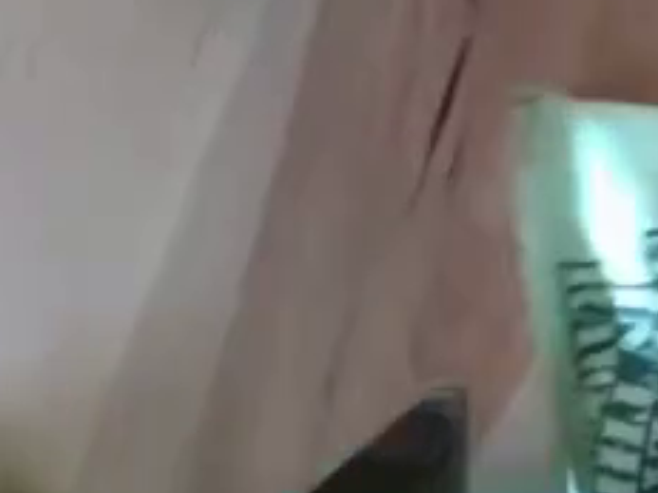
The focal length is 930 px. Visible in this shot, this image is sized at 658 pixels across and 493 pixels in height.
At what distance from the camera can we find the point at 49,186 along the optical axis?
11.5cm

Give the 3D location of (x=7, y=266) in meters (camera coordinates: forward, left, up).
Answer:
(0.120, 0.038, -0.003)

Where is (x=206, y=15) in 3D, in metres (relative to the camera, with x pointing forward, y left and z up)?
(0.103, 0.012, 0.024)

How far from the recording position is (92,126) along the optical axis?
0.111 meters

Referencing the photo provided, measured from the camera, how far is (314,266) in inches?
4.30

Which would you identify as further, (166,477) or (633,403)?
(166,477)

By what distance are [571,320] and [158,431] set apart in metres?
0.057

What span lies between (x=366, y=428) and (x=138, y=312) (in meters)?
0.031

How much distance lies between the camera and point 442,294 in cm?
10.6

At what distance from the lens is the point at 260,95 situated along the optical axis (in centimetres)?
10.4

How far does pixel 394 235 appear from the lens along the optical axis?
4.14 inches

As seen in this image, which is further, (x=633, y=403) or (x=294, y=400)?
(x=294, y=400)

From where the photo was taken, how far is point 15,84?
0.111 metres

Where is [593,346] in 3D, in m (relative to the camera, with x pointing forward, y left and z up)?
(0.095, -0.028, -0.011)

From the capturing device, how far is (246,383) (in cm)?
11.7

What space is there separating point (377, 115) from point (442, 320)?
2.5 centimetres

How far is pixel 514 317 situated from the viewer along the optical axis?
104mm

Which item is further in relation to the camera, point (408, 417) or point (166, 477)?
point (166, 477)

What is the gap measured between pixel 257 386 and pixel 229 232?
0.020 m

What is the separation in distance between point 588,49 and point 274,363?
53 mm
